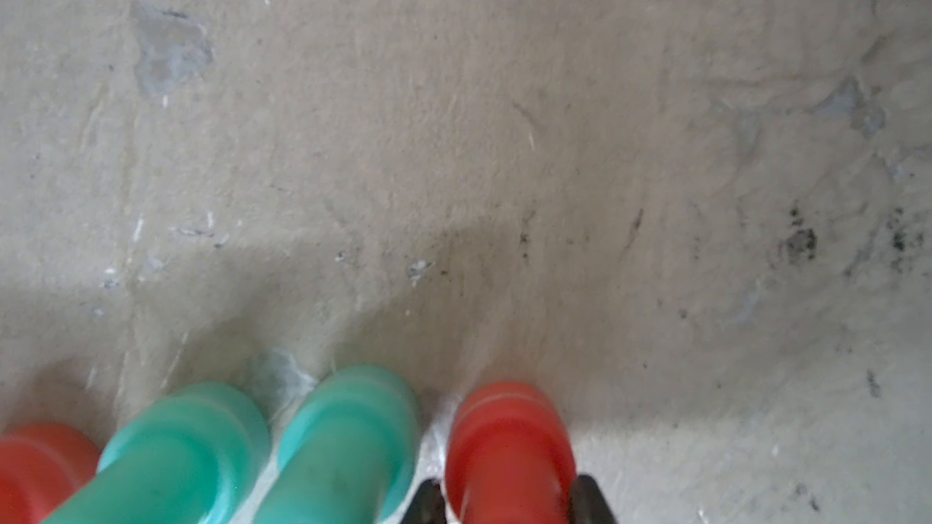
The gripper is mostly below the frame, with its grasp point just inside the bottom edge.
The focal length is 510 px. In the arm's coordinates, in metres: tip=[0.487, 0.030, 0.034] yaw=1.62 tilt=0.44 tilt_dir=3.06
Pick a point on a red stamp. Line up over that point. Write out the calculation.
Red stamp: pixel (511, 494)
Where the gripper would land: (507, 507)
Gap right in the picture ≈ 0.000 m
Gap up in the picture ≈ 0.008 m
Picture right, in the arm's axes = (cos(yaw), sin(yaw)) = (cos(1.62), sin(1.62)) = (-0.049, 0.999)
Picture up, in the arm's axes = (-sin(yaw), cos(yaw)) = (-0.999, -0.049)
Move = gap right * picture right + gap up * picture up = 0.000 * (-0.049, 0.999) + 0.008 * (-0.999, -0.049) = (-0.008, 0.000) m
Target = tip + move = (0.487, 0.030) + (-0.008, 0.000) = (0.479, 0.030) m
Distance to move = sqrt((-0.008)^2 + 0.000^2) = 0.008 m
Lined up before the move (within 0.02 m)? 0.008 < 0.02, so yes
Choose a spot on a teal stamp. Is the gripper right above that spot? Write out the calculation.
Teal stamp: pixel (331, 488)
Where the gripper would land: (507, 507)
Gap right in the picture ≈ -0.028 m
Gap up in the picture ≈ 0.011 m
Picture right, in the arm's axes = (cos(yaw), sin(yaw)) = (cos(1.62), sin(1.62)) = (-0.049, 0.999)
Picture up, in the arm's axes = (-sin(yaw), cos(yaw)) = (-0.999, -0.049)
Move = gap right * picture right + gap up * picture up = -0.028 * (-0.049, 0.999) + 0.011 * (-0.999, -0.049) = (-0.010, -0.029) m
Target = tip + move = (0.487, 0.030) + (-0.010, -0.029) = (0.477, 0.001) m
Distance to move = sqrt((-0.010)^2 + (-0.029)^2) = 0.031 m
Lined up (within 0.02 m)? 0.031 >= 0.02, so no
